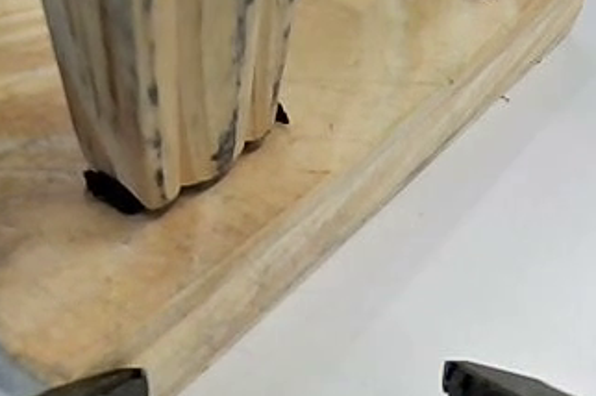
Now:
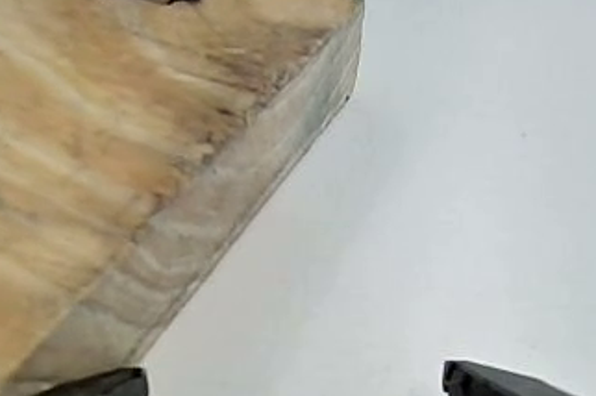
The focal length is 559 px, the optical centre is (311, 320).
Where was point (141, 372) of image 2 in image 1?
on the gripper
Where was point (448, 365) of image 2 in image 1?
on the gripper
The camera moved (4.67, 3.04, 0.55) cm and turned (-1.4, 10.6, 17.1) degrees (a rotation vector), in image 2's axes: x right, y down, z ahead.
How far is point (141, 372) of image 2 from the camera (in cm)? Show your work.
In image 1: it moves with the camera, so can't triangulate
Depth by eye: about 9.4 cm
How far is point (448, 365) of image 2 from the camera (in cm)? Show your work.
In image 1: it moves with the camera, so can't triangulate
Depth by eye: about 9.4 cm
